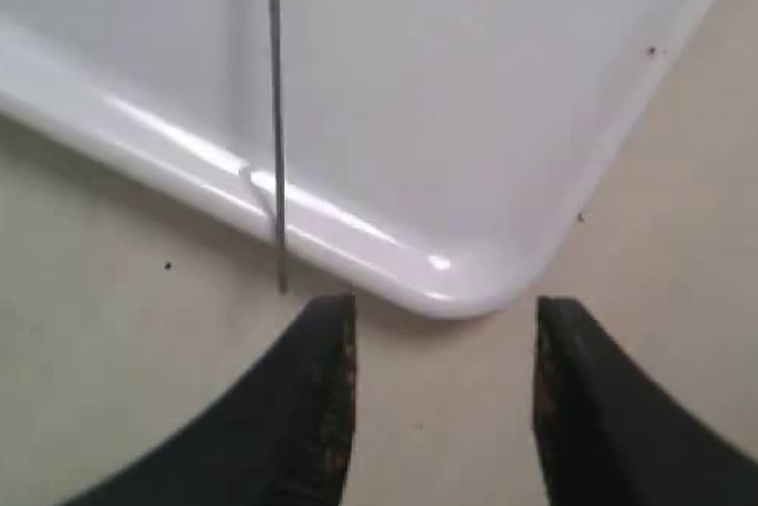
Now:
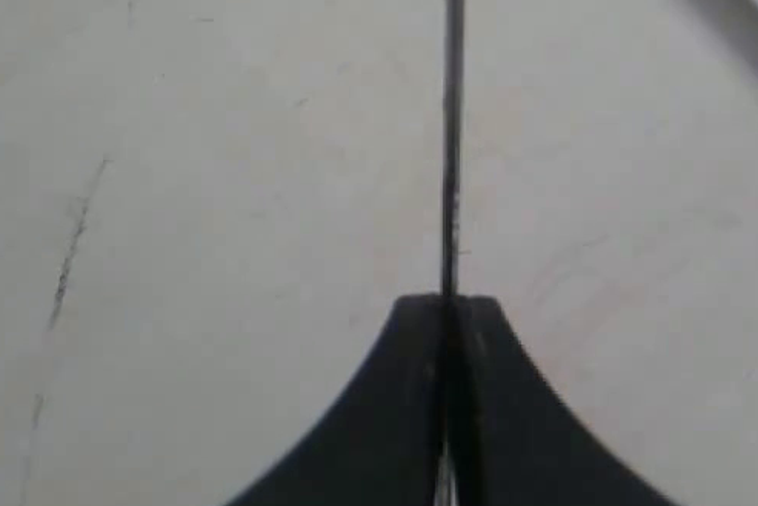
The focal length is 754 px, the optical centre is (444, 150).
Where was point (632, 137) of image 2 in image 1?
hidden
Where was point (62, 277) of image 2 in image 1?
out of view
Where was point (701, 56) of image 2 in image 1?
hidden
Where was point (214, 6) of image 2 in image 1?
out of view
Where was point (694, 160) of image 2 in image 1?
hidden
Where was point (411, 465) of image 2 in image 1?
on the gripper
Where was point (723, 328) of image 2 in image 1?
out of view
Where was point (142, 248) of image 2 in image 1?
out of view
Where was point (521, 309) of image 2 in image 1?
out of view
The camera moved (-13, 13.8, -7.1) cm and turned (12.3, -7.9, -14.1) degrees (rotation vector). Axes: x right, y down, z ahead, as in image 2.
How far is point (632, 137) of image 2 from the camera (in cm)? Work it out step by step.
Match in image 1: hidden, so can't triangulate
Depth ≈ 28.6 cm
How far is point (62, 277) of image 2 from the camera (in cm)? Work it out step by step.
Match in image 1: out of view, so can't triangulate
Depth ≈ 28.0 cm
